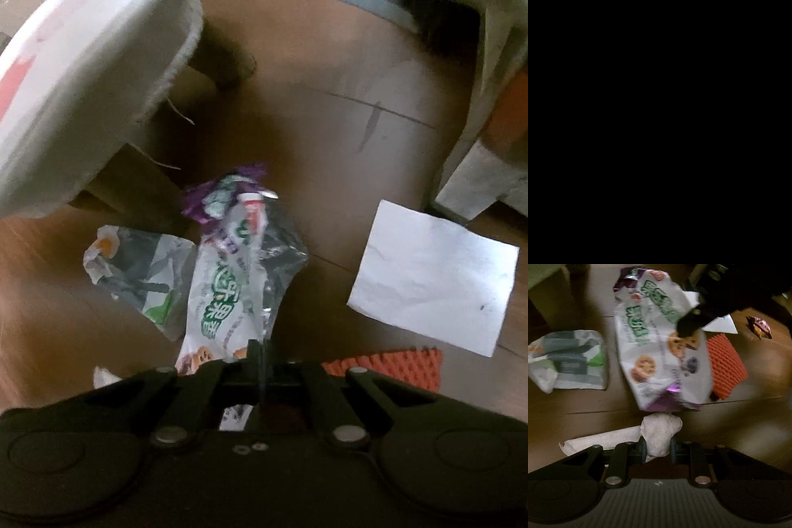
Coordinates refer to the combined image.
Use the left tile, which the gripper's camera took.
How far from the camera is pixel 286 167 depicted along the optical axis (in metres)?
0.260

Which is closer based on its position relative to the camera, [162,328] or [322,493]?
[322,493]

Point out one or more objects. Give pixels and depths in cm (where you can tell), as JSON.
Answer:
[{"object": "cookie bag", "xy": [227, 284]}, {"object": "wooden floor", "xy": [24, 264], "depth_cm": 36.6}]

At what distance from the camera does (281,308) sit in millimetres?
249

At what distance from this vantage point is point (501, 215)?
19.9 cm

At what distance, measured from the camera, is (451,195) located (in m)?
0.178

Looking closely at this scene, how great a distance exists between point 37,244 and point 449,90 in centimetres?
55.9

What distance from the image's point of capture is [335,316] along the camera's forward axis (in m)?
0.236

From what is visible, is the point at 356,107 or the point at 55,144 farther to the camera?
the point at 356,107

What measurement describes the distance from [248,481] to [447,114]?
30.9cm

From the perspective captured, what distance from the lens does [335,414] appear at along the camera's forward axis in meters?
0.063

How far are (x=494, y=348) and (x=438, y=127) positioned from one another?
0.202m

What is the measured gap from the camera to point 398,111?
0.772 feet

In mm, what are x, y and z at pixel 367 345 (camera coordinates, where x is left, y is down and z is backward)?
(-84, 65, -226)

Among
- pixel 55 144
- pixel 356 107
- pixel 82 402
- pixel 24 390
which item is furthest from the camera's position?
pixel 24 390

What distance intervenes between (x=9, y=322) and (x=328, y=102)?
571 mm

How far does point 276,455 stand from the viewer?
5.0cm

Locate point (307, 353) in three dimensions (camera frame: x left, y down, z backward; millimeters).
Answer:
(-36, 73, -240)
